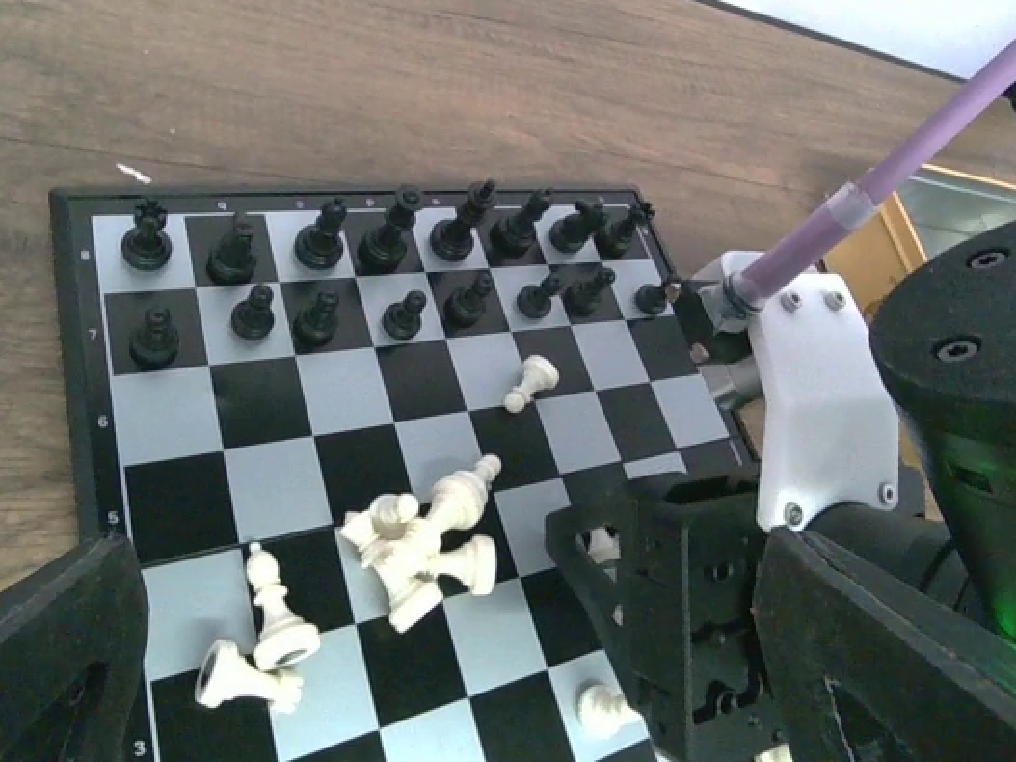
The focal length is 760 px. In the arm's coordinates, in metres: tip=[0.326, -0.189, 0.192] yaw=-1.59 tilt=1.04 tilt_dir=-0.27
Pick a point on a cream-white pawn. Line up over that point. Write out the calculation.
Cream-white pawn: pixel (228, 676)
Spot straight below the gripper: (246, 686)
Error right in the image ≈ -0.005 m
Error up in the image ≈ 0.003 m
Image right, in the arm's axes = (cos(yaw), sin(yaw)) = (cos(-1.59), sin(-1.59)) = (-0.019, -1.000)
Image up, in the arm's axes = (-sin(yaw), cos(yaw)) = (1.000, -0.019)
Move = error right × image right + error up × image up = -0.005 × (-0.019, -1.000) + 0.003 × (1.000, -0.019) = (0.003, 0.005) m
New position = tip + move = (0.326, -0.189) + (0.003, 0.005) = (0.329, -0.184) m
Length of the move = √(0.003² + 0.005²) = 0.006 m
Lined up before moving (within 0.02 m)? 0.006 < 0.02, so yes
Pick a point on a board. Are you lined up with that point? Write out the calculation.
Board: pixel (228, 448)
Spot straight below the gripper: (246, 686)
Error right in the image ≈ -0.013 m
Error up in the image ≈ 0.074 m
Image right, in the arm's axes = (cos(yaw), sin(yaw)) = (cos(-1.59), sin(-1.59)) = (-0.019, -1.000)
Image up, in the arm's axes = (-sin(yaw), cos(yaw)) = (1.000, -0.019)
Move = error right × image right + error up × image up = -0.013 × (-0.019, -1.000) + 0.074 × (1.000, -0.019) = (0.074, 0.012) m
New position = tip + move = (0.326, -0.189) + (0.074, 0.012) = (0.400, -0.177) m
Length of the move = √(0.074² + 0.012²) = 0.075 m
Lined up (within 0.02 m)? 0.075 ≥ 0.02, so no
